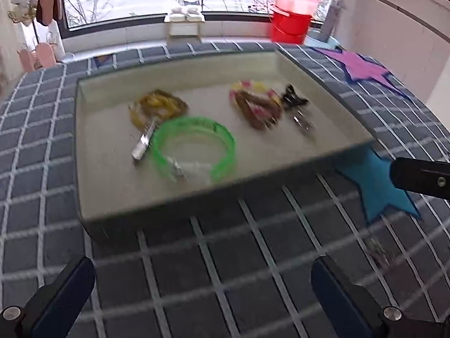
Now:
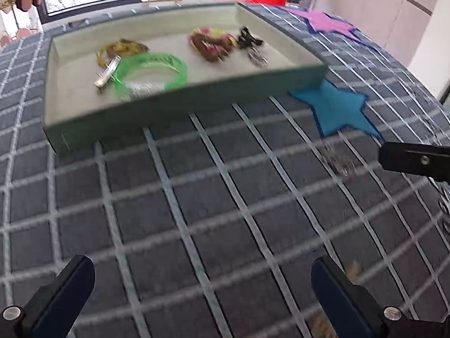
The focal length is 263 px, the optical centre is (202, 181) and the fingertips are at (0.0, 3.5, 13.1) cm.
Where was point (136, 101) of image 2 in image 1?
[182, 193]
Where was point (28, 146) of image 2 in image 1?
[59, 223]
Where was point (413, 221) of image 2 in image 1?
[439, 305]
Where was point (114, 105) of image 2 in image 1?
[158, 198]
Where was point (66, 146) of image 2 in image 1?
[105, 236]
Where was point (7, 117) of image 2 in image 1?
[31, 177]
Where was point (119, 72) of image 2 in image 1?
[158, 138]
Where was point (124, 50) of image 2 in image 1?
[161, 106]
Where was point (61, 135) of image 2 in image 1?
[99, 226]
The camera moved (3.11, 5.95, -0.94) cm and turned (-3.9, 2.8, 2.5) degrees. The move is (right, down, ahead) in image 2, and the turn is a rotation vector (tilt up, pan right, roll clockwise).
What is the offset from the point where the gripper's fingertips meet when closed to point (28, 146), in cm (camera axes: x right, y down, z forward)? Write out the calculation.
Match in image 1: (59, 223)
Lens distortion: too large to triangulate
Depth by eye: about 20.1 cm
Right of the camera: about -15.9 cm
Down from the camera: about -3.2 cm
Offset = (right, down, depth) - fingertips = (-15.9, -3.2, 20.1) - (0.0, 3.5, 13.1) = (-15.9, -6.7, 7.0) cm
Between the fingers? no
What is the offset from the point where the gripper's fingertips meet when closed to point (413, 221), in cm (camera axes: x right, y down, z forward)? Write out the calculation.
Match in image 1: (439, 305)
Lens distortion: too large to triangulate
Depth by eye: about 17.4 cm
Right of the camera: about 18.5 cm
Down from the camera: about 3.5 cm
Offset = (right, down, depth) - fingertips = (18.5, 3.5, 17.4) - (0.0, 3.5, 13.1) = (18.5, 0.0, 4.3) cm
Between the fingers? no
